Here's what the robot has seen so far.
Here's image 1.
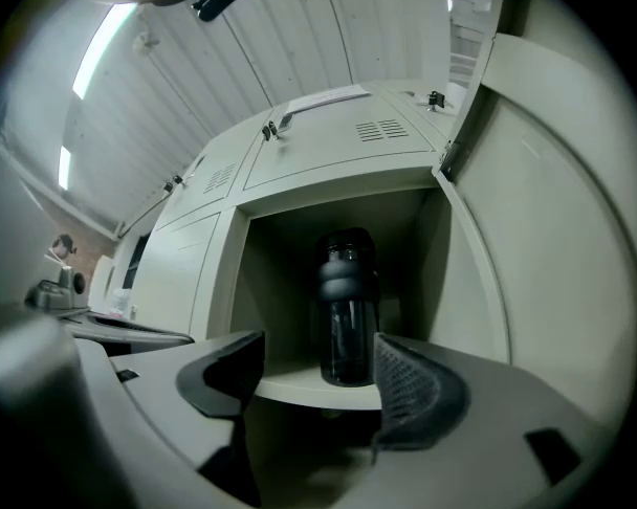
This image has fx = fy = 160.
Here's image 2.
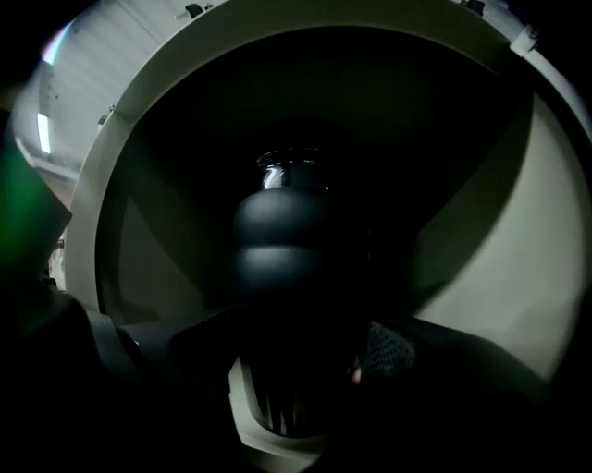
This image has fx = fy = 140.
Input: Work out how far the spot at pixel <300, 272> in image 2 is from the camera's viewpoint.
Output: 7.0 centimeters.
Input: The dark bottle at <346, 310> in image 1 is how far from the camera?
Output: 17.8 centimeters.
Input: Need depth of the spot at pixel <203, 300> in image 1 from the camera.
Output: 14.7 centimeters.
